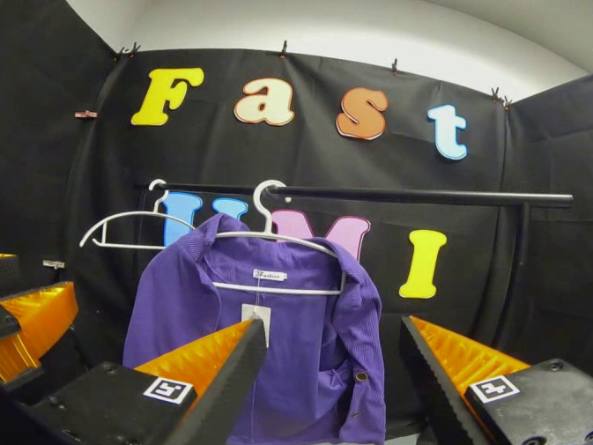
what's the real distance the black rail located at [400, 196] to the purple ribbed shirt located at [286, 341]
Roughly 13.3 inches.
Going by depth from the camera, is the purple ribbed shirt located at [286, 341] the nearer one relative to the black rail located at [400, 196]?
no
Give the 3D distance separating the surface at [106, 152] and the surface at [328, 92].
~38.1 inches
